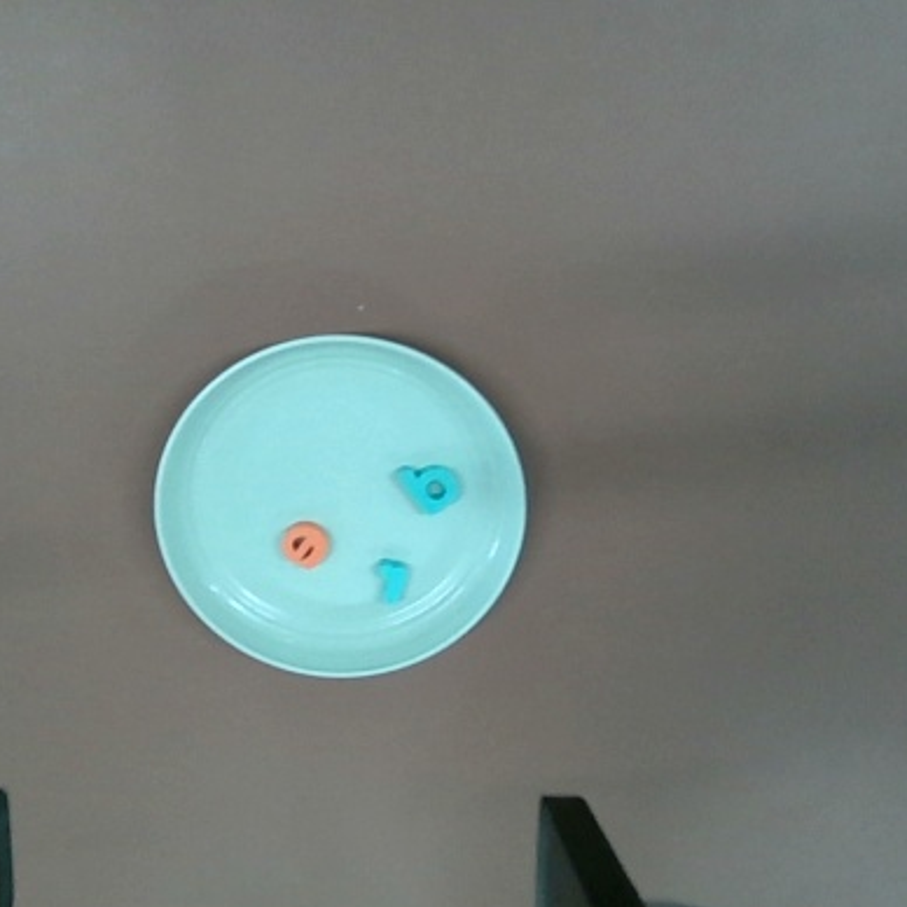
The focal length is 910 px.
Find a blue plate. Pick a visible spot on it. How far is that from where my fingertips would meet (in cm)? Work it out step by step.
Where the fingertips would meet: pixel (282, 817), depth ≈ 16.4 cm
Blue plate: pixel (307, 431), depth ≈ 49.1 cm
Ahead = object depth - fingertip depth = 49.1 - 16.4 = 32.7 cm
Right of the fingertips ≈ -0.8 cm
Down from the fingertips ≈ -9.0 cm
Total distance = √(ahead² + right² + down²) = √(32.7² + (-0.8)² + (-9.0)²) = 33.9 cm
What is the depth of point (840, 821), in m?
0.58
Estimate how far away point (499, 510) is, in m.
0.49
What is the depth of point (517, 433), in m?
0.49
